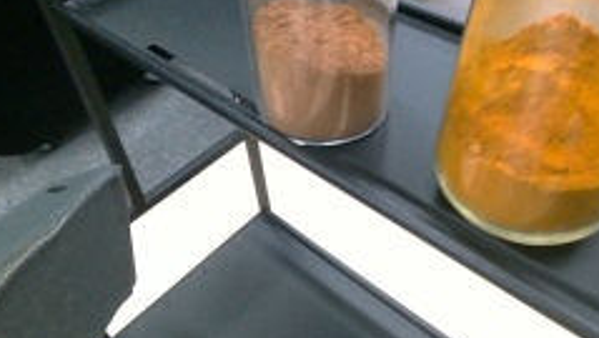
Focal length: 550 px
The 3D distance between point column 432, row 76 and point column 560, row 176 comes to 106 mm.
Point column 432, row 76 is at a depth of 248 mm.
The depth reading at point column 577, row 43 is 131 mm.
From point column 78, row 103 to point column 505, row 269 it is 1505 mm.
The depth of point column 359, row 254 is 525 mm.
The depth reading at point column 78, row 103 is 1507 mm.
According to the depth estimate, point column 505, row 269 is 169 mm from the camera.
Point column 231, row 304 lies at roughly 492 mm from the camera.
